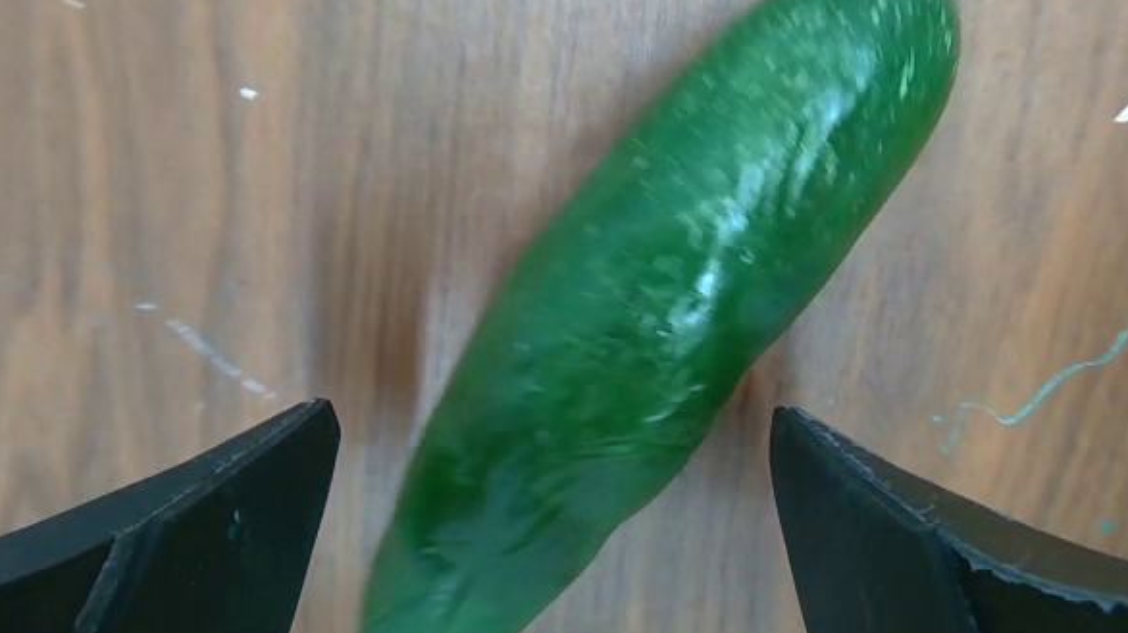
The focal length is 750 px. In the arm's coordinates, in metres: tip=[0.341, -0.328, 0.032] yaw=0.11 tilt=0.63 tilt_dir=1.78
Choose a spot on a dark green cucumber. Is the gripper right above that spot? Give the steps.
Dark green cucumber: pixel (709, 226)
Spot straight below the gripper: (550, 422)
Gap right in the image ≈ 0.029 m
Gap up in the image ≈ 0.041 m
Image right, in the arm's axes = (cos(yaw), sin(yaw)) = (cos(0.11), sin(0.11)) = (0.994, 0.110)
Image up, in the arm's axes = (-sin(yaw), cos(yaw)) = (-0.110, 0.994)
Move = gap right × image right + gap up × image up = 0.029 × (0.994, 0.110) + 0.041 × (-0.110, 0.994) = (0.024, 0.044) m
New position = tip + move = (0.341, -0.328) + (0.024, 0.044) = (0.365, -0.284) m
Distance to move = √(0.024² + 0.044²) = 0.050 m
Lined up (within 0.02 m)? 0.050 ≥ 0.02, so no
